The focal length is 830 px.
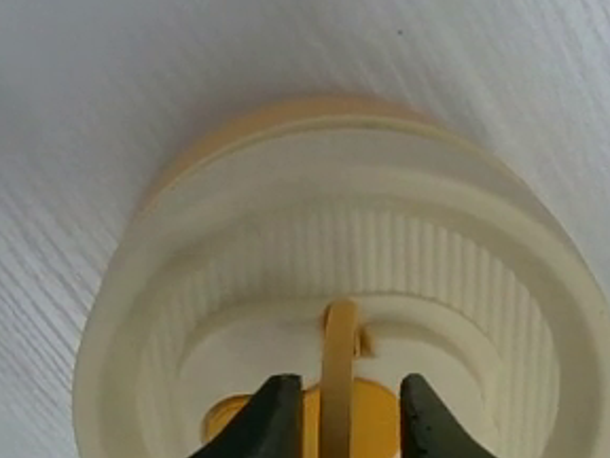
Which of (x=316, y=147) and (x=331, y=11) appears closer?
(x=316, y=147)

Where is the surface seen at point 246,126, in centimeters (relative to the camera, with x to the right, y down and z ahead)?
(-1.4, -2.5, 21.1)

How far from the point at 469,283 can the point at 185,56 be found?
9.2cm

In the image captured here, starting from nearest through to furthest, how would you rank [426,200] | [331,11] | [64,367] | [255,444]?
[255,444]
[426,200]
[331,11]
[64,367]

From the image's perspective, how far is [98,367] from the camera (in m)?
0.171

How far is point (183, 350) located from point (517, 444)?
0.260ft

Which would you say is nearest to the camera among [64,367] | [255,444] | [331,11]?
[255,444]

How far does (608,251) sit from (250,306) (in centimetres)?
12.1

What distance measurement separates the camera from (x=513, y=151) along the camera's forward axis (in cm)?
22.5

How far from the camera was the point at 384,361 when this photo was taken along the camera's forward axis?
0.166 m

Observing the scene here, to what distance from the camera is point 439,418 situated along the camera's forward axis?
11.7cm

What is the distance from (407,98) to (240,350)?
86mm

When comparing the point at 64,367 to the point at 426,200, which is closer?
the point at 426,200

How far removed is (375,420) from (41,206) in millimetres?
110

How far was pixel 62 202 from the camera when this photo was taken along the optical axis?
0.220 meters

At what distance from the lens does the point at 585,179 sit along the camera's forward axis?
0.229m

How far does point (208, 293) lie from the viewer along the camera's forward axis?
0.169 m

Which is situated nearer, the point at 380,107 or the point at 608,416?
the point at 608,416

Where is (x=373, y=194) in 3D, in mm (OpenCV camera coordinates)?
(14, -7, 163)

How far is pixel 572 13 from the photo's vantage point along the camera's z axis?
0.214 meters

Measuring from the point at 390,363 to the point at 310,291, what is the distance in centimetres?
2.2

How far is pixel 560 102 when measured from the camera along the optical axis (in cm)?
22.1

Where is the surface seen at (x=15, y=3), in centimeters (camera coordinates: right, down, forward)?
(-6.9, -5.3, 20.4)
